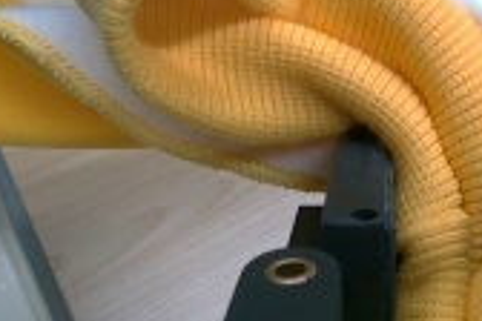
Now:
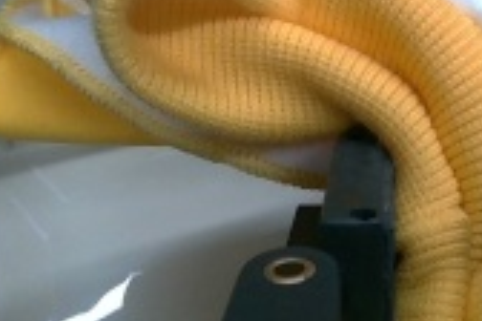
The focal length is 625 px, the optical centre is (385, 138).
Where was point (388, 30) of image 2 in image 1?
moved
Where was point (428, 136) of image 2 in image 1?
moved
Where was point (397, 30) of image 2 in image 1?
moved
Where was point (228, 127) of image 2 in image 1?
moved
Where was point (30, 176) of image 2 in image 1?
out of view
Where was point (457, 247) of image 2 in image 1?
moved
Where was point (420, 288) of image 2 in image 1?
moved
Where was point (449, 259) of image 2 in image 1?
moved
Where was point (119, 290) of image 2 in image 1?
out of view
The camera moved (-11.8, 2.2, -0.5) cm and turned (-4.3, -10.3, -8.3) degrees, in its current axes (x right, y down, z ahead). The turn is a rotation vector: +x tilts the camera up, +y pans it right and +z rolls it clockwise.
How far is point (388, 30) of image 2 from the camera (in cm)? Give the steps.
Same point in image 1: it moved, so can't triangulate
Depth by eye: about 9.2 cm
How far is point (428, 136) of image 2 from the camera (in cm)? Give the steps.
Same point in image 1: it moved, so can't triangulate
Depth by eye: about 9.3 cm
